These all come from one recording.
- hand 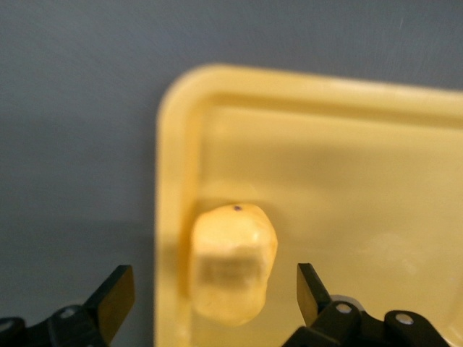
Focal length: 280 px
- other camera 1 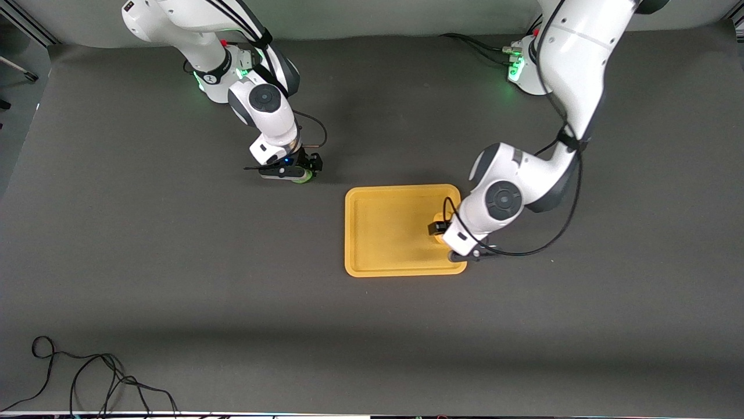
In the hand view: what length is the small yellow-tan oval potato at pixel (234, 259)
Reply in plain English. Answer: End to end, the small yellow-tan oval potato at pixel (234, 259) spans about 8.4 cm.
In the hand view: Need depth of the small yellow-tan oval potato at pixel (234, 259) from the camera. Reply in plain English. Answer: Along the camera's viewing axis, the small yellow-tan oval potato at pixel (234, 259) is 17.7 cm out.
